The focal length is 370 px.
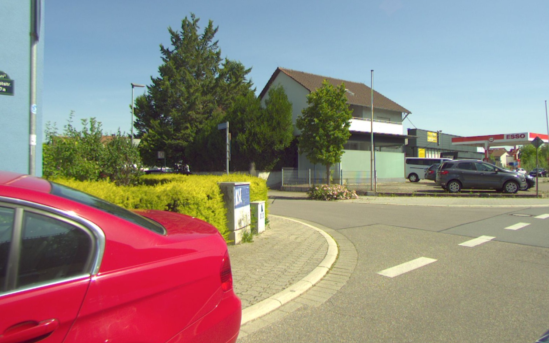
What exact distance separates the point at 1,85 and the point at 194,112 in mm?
27430

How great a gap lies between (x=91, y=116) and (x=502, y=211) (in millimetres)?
14708

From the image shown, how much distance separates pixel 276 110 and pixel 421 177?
1291cm

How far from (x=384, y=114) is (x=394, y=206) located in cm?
2290

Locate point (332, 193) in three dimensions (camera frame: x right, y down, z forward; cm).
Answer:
(278, 104, 1803)

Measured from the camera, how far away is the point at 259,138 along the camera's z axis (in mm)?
26703

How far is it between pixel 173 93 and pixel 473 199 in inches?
1043

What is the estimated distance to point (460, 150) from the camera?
170 feet

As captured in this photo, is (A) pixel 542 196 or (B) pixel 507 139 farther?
(B) pixel 507 139

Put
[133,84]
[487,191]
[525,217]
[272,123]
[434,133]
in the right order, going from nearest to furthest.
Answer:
1. [525,217]
2. [133,84]
3. [487,191]
4. [272,123]
5. [434,133]

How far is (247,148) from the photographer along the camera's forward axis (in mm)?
26755

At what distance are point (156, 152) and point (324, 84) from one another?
2039 centimetres

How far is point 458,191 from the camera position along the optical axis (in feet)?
62.3

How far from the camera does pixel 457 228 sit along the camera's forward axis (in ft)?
29.5

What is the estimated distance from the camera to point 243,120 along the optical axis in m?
27.5

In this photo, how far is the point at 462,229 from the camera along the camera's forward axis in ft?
29.3

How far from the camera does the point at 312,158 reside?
1848 cm

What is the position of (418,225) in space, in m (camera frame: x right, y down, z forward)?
(3.53, 1.29, 9.33)

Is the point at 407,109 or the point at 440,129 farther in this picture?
the point at 440,129

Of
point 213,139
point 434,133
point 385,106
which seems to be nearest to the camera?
point 213,139

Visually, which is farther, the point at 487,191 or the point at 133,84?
the point at 487,191

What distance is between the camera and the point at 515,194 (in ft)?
60.1

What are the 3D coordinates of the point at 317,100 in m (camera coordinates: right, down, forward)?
(2.12, -3.43, 18.23)
